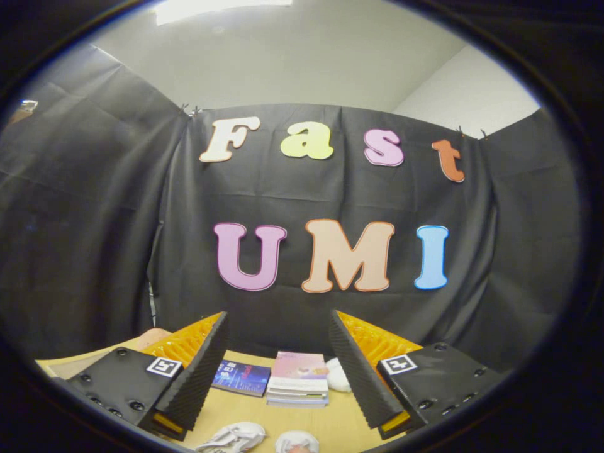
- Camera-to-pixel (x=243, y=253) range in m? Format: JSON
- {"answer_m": 0.791}
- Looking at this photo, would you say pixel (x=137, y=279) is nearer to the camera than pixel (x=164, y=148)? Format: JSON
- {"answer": true}
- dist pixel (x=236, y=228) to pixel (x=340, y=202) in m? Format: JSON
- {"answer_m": 0.433}
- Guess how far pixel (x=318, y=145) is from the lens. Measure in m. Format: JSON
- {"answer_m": 0.850}
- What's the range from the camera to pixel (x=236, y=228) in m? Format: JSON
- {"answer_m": 0.808}
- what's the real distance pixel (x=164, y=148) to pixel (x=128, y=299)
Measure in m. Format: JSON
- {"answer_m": 0.880}
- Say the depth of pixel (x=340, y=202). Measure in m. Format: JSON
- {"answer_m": 0.790}
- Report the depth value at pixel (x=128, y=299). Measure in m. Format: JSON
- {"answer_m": 0.604}
